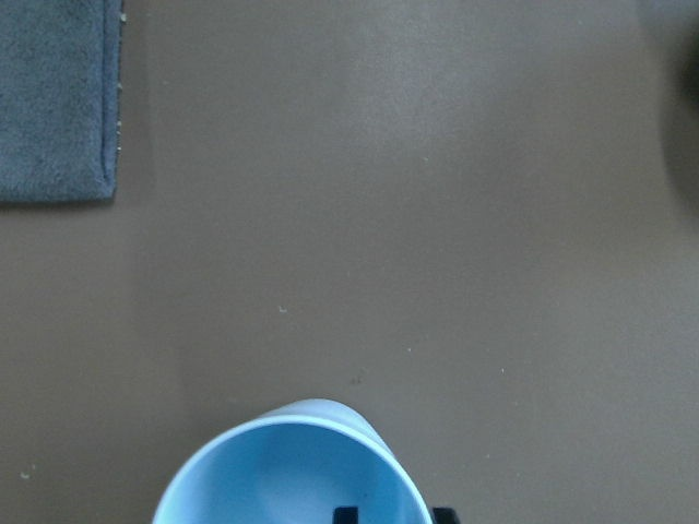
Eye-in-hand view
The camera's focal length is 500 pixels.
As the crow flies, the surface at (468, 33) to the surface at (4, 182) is 0.214m.
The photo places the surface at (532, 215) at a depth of 0.223m.
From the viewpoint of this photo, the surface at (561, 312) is 0.219m away.
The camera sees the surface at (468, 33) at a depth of 0.231m.
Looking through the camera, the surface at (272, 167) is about 0.226m away.
